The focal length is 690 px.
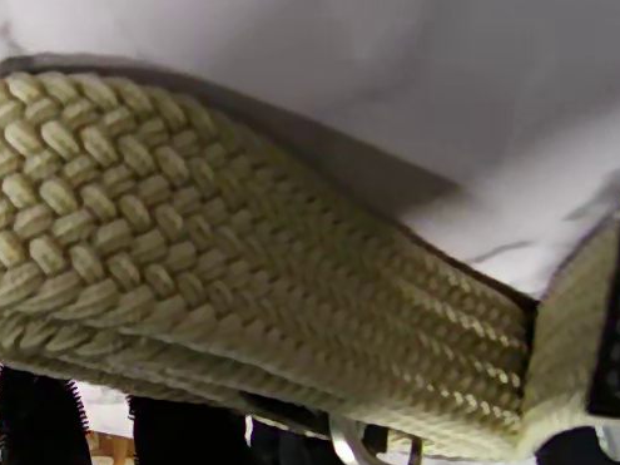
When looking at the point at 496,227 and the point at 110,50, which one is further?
the point at 496,227

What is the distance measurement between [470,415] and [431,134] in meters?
0.047

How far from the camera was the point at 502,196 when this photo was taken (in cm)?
12.1

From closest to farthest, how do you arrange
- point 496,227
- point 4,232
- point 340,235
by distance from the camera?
1. point 4,232
2. point 340,235
3. point 496,227

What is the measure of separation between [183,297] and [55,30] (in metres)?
0.035

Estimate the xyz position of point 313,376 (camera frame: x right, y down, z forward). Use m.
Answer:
(0.000, 0.018, 0.092)

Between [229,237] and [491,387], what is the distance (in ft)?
0.209

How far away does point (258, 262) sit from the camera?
3.34 inches

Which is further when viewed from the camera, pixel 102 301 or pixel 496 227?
pixel 496 227

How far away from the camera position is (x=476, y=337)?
0.411ft

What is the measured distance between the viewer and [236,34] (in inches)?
3.23

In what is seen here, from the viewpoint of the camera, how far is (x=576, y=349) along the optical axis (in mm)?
118

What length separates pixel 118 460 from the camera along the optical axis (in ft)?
2.666

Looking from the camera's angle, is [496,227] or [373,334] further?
[496,227]

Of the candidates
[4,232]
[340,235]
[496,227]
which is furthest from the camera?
[496,227]

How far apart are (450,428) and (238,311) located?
0.174 ft

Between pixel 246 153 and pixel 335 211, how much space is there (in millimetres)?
19

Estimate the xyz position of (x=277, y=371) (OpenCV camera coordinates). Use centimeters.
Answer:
(-0.4, 1.8, 8.9)

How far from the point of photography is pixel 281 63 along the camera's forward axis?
87 mm

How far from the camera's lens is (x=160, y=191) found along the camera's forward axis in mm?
76

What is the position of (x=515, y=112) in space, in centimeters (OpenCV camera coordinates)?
(2.4, -1.5, 9.9)

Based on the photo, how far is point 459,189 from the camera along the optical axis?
11.6cm
